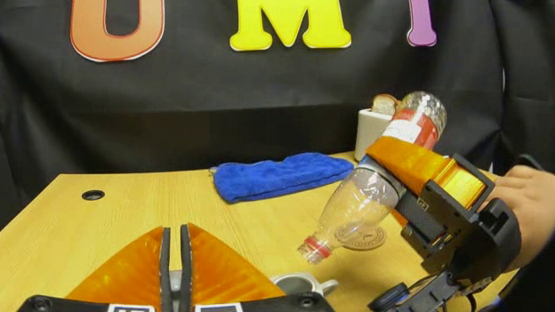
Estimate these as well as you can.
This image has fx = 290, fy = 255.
> which one closer to camera, the spot at pixel <132, 214> or the spot at pixel <227, 105>? Answer in a sentence.
Checking the spot at pixel <132, 214> against the spot at pixel <227, 105>, the one with less depth is the spot at pixel <132, 214>.
> Compared with the spot at pixel <282, 92>, is the spot at pixel <92, 244> closer to the camera? Reply YES or NO.
YES
> I'm trying to tell which is farther from the camera, the spot at pixel <156, 126> or the spot at pixel <27, 257>. Answer in a sentence.
Between the spot at pixel <156, 126> and the spot at pixel <27, 257>, the more distant from the lens is the spot at pixel <156, 126>.
> At what distance from the camera does the spot at pixel <337, 57> appear? Answer in a sentence.
The estimated depth of the spot at pixel <337, 57> from the camera is 73.4 cm.
> Kindly provide the distance between the spot at pixel <92, 244> and the spot at pixel <27, 257>. Answer in a sentence.
The straight-line distance between the spot at pixel <92, 244> and the spot at pixel <27, 257> is 11.4 cm.
